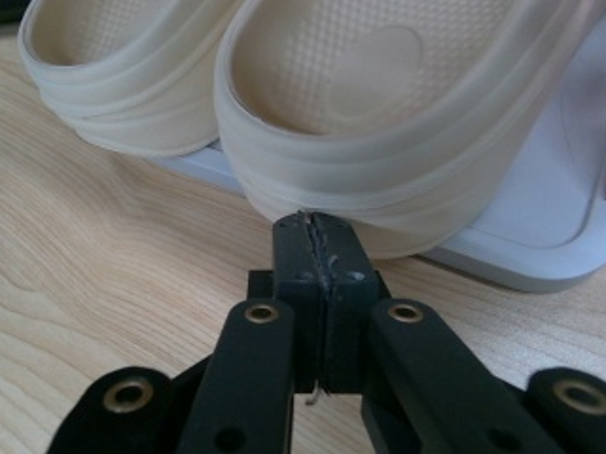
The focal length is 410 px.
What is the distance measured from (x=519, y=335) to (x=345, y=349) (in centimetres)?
7.4

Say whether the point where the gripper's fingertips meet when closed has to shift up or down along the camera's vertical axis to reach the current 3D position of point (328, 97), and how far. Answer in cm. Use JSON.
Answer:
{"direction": "up", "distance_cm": 4.6}

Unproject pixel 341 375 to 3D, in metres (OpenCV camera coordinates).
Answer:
(0.007, 0.028, 0.079)

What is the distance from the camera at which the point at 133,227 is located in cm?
17.2

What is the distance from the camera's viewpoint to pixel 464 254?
0.415 ft

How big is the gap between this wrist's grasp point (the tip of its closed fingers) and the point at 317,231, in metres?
0.018

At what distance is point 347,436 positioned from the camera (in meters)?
0.122

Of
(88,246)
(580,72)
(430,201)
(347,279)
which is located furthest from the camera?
(88,246)

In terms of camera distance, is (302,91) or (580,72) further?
(580,72)

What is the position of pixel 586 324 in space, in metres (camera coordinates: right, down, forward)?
(0.081, 0.028, 0.123)

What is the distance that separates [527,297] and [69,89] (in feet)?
0.531

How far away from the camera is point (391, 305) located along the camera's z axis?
75mm

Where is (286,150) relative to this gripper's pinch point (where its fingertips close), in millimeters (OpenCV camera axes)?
(-5, -24, -17)

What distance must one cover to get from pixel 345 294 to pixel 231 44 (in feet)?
0.256

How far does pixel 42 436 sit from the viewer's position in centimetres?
14.1

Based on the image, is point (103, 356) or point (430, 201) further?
point (103, 356)

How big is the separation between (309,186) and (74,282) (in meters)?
0.122

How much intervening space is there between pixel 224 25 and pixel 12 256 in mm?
141

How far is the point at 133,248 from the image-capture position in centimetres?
16.7

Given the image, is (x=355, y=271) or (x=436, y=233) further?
(x=436, y=233)

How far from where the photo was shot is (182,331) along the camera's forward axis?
147mm

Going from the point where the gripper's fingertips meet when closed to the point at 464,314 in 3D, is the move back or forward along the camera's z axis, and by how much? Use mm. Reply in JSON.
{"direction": "forward", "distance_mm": 18}

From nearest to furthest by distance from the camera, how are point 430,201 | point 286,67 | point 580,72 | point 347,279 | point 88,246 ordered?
1. point 347,279
2. point 430,201
3. point 286,67
4. point 580,72
5. point 88,246

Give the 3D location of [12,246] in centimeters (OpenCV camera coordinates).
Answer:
(-13.5, 0.9, 18.2)

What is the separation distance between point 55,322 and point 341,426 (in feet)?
0.391

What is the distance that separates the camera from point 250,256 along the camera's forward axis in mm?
155

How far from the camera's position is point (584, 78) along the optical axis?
0.145m
